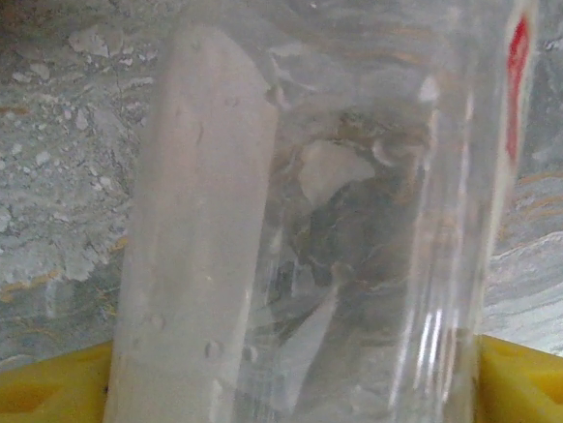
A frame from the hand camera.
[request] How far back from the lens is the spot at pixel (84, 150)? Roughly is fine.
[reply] Depth: 0.11 meters.
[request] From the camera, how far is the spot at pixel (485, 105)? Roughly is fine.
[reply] The depth is 0.11 meters.
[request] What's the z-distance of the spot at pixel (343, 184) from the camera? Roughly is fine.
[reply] Roughly 0.11 meters from the viewpoint.
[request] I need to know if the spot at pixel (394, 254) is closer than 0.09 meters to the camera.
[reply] no
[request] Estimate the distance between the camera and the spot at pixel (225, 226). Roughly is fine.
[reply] It's about 0.10 meters away.
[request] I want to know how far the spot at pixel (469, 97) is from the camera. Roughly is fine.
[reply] I'd estimate 0.11 meters.
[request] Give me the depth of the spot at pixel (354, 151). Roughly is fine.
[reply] Roughly 0.11 meters.
